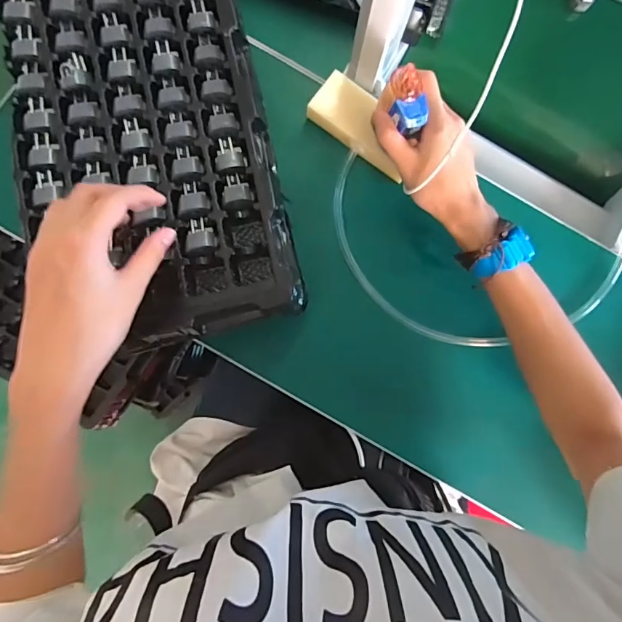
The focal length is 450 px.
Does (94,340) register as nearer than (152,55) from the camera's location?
Yes

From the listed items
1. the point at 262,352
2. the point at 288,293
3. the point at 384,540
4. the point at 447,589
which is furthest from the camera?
the point at 262,352

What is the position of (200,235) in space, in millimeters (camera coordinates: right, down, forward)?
(-91, -65, 379)

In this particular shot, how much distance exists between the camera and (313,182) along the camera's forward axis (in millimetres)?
467

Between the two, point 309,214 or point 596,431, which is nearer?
point 596,431

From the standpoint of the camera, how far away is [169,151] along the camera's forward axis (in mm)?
380

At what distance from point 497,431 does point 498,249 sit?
21.3cm

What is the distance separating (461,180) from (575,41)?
1.035 ft

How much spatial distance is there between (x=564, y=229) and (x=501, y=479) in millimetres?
273

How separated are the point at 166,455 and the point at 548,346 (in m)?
0.43

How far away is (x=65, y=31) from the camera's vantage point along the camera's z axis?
37.9cm

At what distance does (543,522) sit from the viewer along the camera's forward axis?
449mm

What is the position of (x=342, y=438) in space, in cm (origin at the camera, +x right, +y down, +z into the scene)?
(3.3, 12.3, 46.4)

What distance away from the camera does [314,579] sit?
26.3cm

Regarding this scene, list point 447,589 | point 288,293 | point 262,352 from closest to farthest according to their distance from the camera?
point 447,589 < point 288,293 < point 262,352

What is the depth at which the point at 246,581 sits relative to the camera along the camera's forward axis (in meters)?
0.25

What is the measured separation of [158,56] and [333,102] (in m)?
0.16

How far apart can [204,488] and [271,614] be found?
26.7 cm

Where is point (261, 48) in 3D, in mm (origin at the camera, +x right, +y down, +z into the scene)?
(-53, -284, 465)

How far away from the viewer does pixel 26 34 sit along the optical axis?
379 mm

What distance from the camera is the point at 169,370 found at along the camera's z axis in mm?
829

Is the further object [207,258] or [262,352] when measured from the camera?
[262,352]

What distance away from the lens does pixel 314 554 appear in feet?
0.91
